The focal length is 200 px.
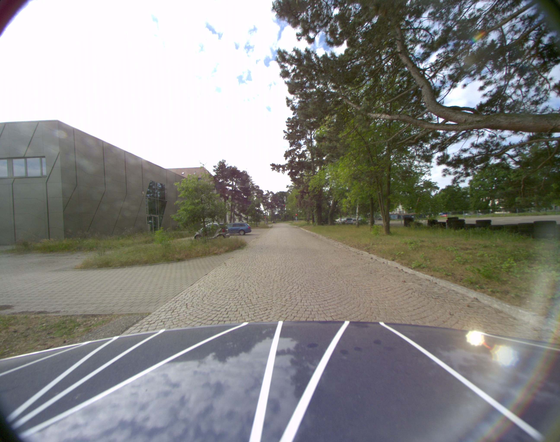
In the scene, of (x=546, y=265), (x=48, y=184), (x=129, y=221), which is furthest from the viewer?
(x=129, y=221)

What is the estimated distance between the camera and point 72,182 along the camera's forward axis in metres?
16.8

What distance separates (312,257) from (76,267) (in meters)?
9.57

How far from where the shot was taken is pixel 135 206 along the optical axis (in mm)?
23734

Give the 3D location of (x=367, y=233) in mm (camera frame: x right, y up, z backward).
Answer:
(6763, -777, -15346)

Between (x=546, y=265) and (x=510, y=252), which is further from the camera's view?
(x=510, y=252)

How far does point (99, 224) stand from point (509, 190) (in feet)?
95.6

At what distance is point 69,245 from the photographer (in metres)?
12.0

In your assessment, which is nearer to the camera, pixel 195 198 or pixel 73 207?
pixel 195 198

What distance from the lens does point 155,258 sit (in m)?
8.12

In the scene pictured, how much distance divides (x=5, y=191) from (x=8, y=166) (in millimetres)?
2089

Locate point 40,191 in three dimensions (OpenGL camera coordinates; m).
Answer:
(-19.50, 2.56, -15.91)

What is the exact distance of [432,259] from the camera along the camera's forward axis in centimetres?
624

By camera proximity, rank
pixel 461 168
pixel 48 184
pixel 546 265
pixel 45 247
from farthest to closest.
pixel 48 184 → pixel 45 247 → pixel 461 168 → pixel 546 265

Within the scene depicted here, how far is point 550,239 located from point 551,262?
19.2ft

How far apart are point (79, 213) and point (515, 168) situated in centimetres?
2844

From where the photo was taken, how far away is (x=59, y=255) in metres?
10.9

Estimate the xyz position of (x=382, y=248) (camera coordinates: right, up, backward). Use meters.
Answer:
(4.50, -1.12, -8.74)

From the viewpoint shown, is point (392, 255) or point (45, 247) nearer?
point (392, 255)

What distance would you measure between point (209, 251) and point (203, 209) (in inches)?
124

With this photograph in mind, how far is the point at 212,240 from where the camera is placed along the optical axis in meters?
13.6

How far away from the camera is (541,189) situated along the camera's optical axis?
23.9 feet

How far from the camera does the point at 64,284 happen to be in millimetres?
5765
